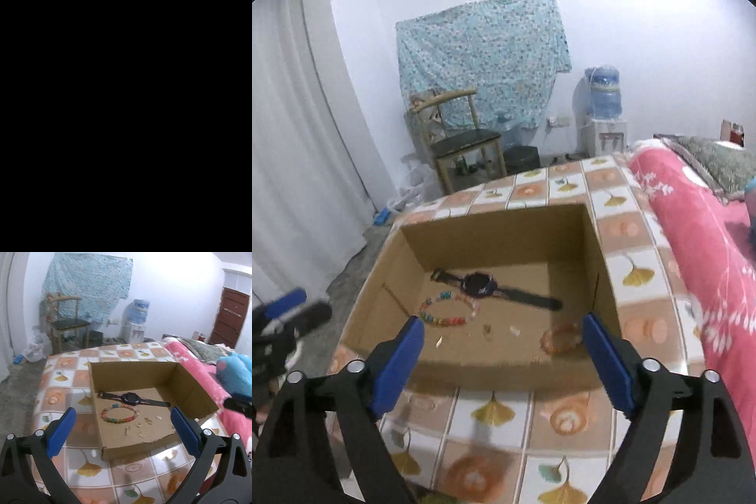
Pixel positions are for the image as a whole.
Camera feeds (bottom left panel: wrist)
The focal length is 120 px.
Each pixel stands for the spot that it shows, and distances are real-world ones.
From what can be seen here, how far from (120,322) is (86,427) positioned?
188.6 cm

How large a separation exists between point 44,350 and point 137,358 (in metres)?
1.17

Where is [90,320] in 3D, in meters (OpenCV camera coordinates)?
(-0.538, -0.892, 1.631)

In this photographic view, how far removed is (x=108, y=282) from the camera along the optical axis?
1.35 metres

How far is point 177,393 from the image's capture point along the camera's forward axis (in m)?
0.38

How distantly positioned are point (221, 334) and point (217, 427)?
3.14 metres

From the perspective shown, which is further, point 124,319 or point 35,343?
point 124,319

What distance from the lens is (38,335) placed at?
120.1 cm

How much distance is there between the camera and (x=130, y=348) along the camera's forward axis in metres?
0.66

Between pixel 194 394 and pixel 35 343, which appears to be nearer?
pixel 194 394

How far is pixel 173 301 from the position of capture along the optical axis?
1.78 metres

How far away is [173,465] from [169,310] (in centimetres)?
233.8

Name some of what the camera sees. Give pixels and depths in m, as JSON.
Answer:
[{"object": "open cardboard box", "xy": [190, 378], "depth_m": 0.328}, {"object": "black watch", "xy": [129, 398], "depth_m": 0.350}]

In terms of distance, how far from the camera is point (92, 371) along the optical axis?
301 millimetres

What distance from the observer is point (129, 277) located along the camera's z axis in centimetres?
135.9

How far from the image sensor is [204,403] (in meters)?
0.27

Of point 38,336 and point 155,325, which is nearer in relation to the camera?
point 38,336

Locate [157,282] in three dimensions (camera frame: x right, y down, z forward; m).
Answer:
(0.547, -1.617, 1.491)
